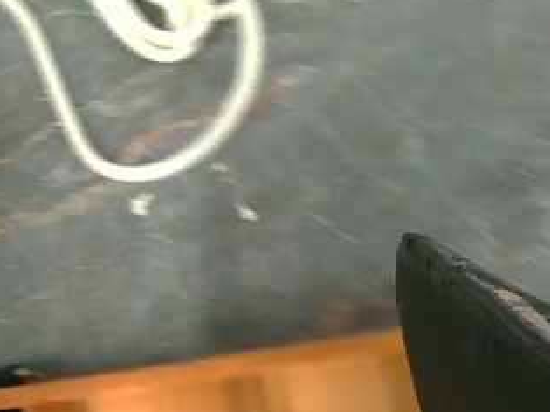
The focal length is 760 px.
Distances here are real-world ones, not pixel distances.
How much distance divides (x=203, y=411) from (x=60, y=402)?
0.059m

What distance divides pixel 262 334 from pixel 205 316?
25 mm

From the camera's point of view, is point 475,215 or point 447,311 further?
point 475,215

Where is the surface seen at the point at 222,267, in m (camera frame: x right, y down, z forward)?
(-0.024, 0.026, 0.327)

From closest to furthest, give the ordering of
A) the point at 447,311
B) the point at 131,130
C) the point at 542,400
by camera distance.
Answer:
the point at 542,400 → the point at 447,311 → the point at 131,130

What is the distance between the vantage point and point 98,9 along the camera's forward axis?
32.7 cm

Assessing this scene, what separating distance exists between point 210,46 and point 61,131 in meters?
0.079

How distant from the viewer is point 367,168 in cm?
32.9

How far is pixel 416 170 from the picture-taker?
328 mm

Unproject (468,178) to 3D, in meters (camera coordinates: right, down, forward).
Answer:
(0.079, -0.012, 0.326)

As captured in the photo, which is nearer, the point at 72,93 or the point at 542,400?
the point at 542,400

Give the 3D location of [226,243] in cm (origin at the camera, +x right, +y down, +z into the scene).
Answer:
(-2.2, 1.6, 32.8)

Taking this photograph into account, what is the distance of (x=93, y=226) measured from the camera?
33.3 cm

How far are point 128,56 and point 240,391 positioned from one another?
15.7 centimetres

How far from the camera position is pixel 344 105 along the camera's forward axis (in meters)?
0.334

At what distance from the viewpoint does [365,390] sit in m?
0.313

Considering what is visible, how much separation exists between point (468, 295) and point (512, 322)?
0.013 metres

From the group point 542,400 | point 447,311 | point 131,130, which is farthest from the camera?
point 131,130

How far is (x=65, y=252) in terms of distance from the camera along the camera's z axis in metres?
0.333

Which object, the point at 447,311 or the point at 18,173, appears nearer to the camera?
the point at 447,311

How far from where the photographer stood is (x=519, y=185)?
0.324 metres

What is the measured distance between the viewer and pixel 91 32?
346 millimetres

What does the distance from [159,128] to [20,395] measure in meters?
0.130
